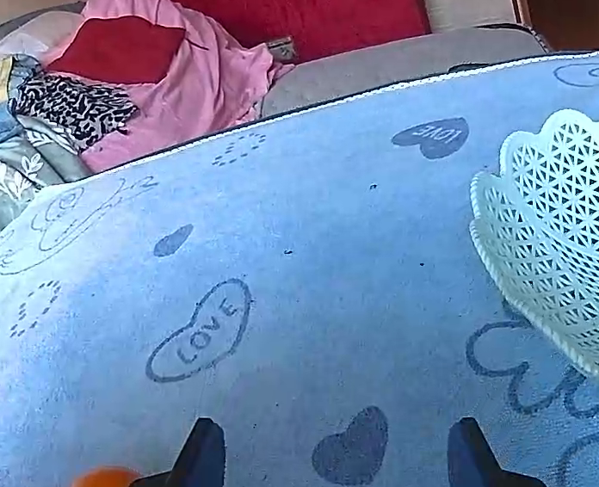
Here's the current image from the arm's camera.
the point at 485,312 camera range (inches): 9.1
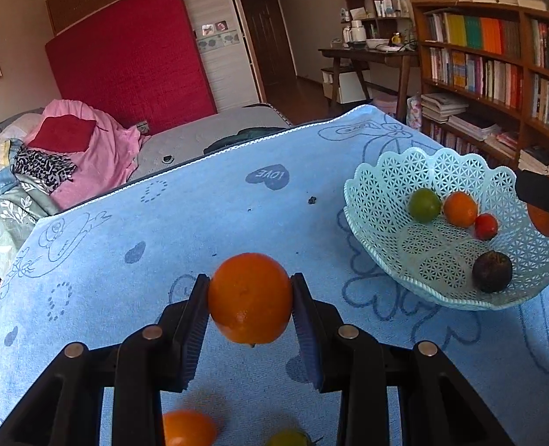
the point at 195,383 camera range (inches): 7.0
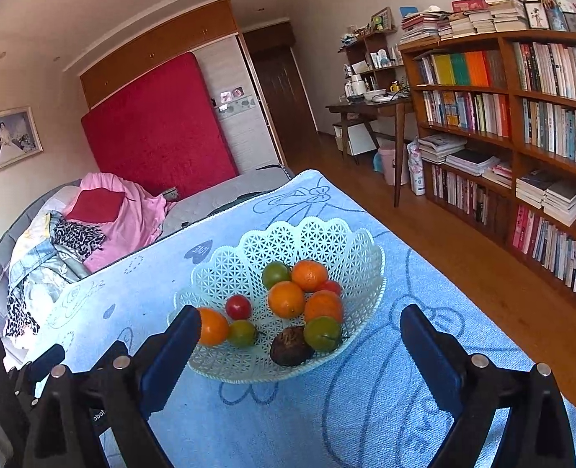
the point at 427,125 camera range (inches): 54.6
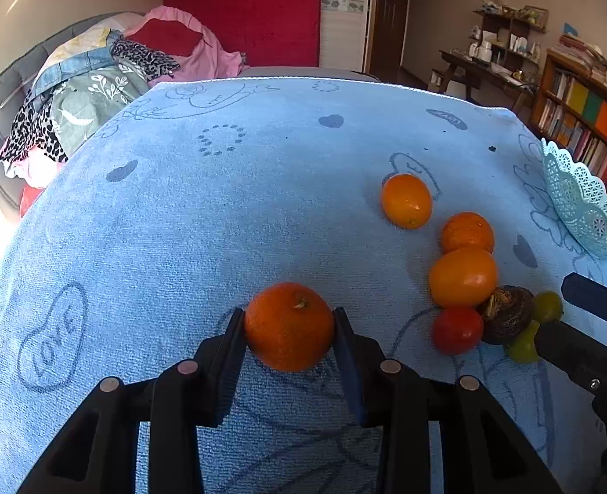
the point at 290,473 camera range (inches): 3.4
